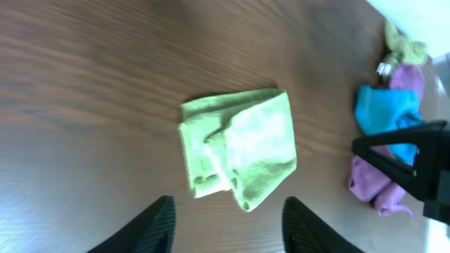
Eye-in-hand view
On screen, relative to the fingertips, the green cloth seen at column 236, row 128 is higher.
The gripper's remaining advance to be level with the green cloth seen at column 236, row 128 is 17.0 cm.
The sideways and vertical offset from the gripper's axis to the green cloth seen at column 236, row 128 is 1.2 cm to the right and 4.9 cm down.
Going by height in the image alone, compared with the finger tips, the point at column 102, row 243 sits lower.
